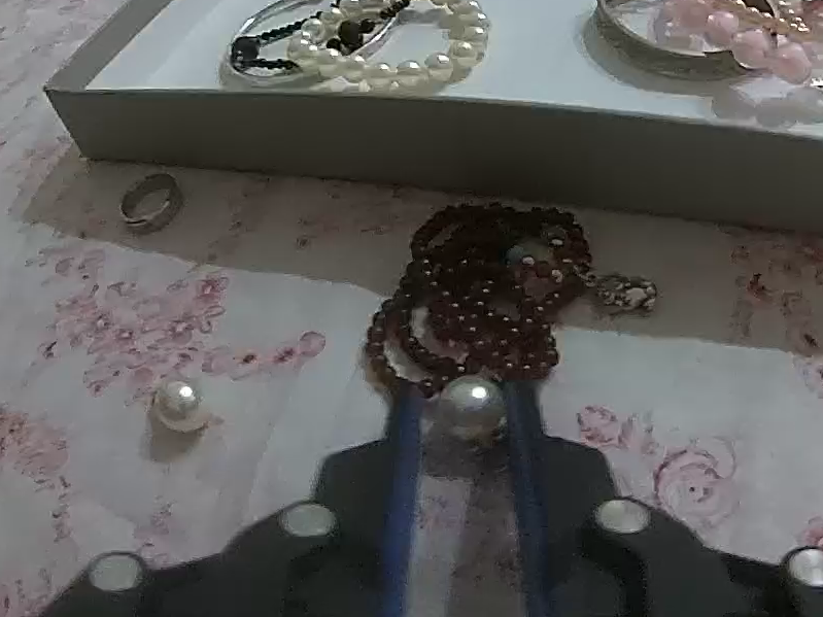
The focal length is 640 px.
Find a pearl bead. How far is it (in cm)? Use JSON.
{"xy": [468, 411], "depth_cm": 11.9}
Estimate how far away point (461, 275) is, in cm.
14.6
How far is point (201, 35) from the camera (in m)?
0.253
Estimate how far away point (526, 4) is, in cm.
22.9
